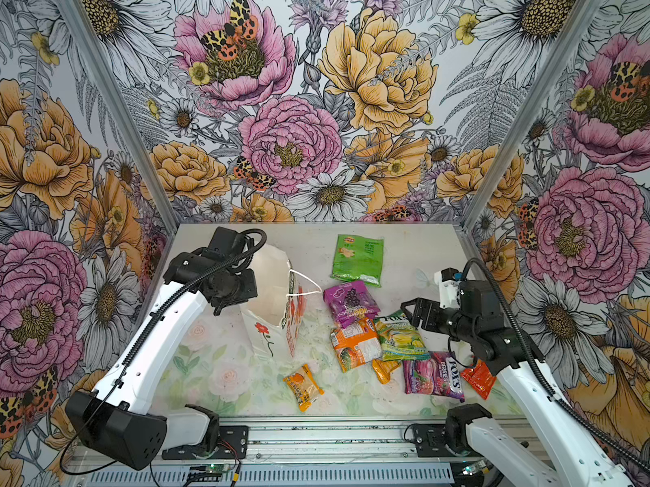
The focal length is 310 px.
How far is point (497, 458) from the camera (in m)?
0.57
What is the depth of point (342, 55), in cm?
82.0
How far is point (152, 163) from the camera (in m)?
1.04
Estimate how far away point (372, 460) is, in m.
0.74
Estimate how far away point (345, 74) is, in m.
0.86
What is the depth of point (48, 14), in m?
0.66
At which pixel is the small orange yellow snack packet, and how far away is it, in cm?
(302, 384), 82.7 cm
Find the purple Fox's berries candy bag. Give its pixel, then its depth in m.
(439, 374), 0.830 m
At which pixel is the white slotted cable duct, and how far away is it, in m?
(419, 475), 0.720 m
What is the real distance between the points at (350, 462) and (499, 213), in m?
0.93
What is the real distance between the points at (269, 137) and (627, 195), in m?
0.90
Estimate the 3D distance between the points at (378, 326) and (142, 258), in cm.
80.3
